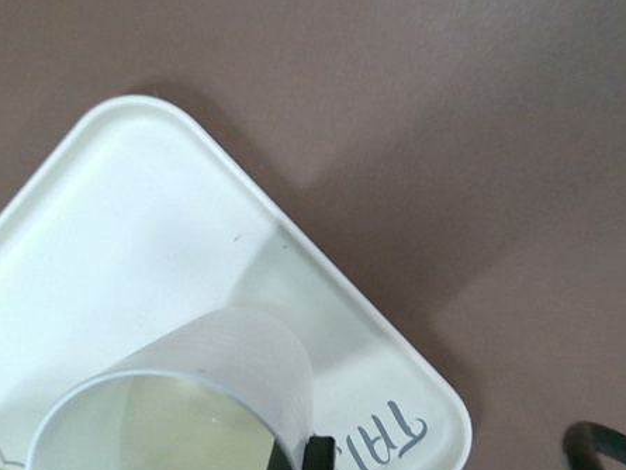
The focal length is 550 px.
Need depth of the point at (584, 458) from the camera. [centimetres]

About 18.6cm.

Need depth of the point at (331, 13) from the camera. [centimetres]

About 21.9cm.

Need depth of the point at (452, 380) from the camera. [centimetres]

About 24.0cm.

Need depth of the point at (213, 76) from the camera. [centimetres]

About 22.9cm.

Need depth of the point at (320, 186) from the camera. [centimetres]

About 23.1cm.

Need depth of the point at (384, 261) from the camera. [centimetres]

About 23.4cm.

